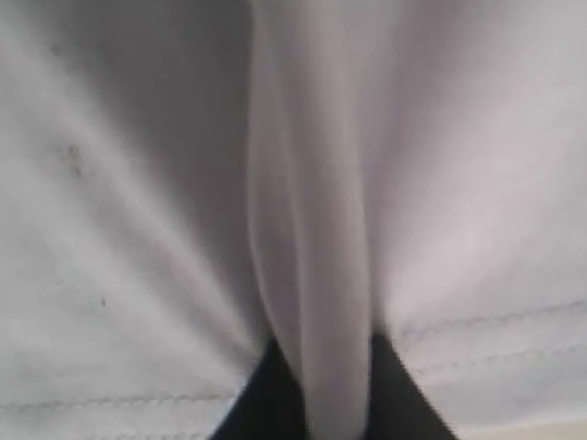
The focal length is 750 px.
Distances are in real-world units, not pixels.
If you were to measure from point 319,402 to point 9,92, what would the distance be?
0.062m

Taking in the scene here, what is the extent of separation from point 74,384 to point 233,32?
74 millimetres

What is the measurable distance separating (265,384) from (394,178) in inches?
1.51

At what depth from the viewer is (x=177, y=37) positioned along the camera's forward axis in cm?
10.6

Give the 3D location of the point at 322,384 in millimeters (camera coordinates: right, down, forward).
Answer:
(4, 22, 101)

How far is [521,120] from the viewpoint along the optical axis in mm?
115

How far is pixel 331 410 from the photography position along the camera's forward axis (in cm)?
9.7

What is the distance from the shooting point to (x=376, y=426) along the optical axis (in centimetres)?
8.9

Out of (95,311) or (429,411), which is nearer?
(429,411)

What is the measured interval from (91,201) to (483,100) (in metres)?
0.063

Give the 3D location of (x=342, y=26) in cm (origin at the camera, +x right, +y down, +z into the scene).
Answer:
(0.7, -2.7, 10.3)

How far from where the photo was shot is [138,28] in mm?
105

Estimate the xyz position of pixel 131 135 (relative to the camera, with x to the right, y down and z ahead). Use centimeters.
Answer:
(-2.4, -1.3, 11.4)

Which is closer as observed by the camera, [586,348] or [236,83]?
[236,83]

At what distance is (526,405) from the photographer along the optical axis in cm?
14.5

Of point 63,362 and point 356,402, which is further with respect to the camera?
point 63,362

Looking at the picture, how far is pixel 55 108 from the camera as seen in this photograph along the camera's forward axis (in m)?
0.112

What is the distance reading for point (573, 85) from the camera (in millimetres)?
112

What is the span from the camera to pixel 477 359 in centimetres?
14.3
